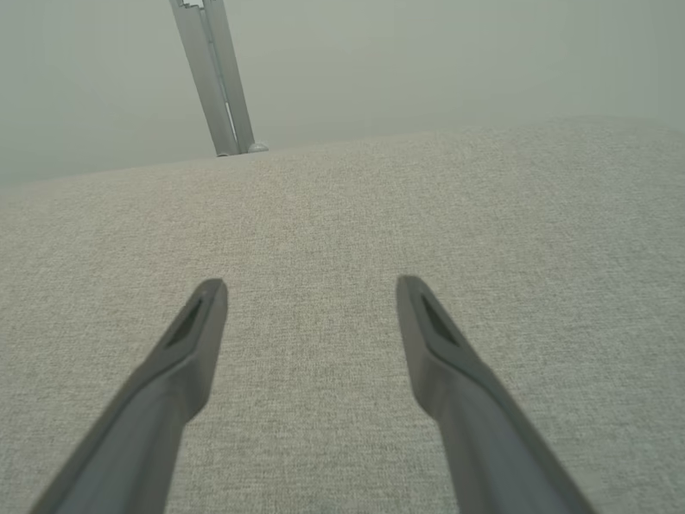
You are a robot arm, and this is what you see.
**Question:** Checking: how far is the spot at pixel [356, 71] from my camera right now?
A) 58 cm
B) 180 cm
C) 102 cm
**Answer:** A

**Question:** Need depth of the spot at pixel [345, 205] from the camera.
A) 31 cm
B) 15 cm
**Answer:** A

**Question:** From this vantage point, how far off is the spot at pixel [526, 468]?
A) 6 cm
B) 4 cm
**Answer:** A

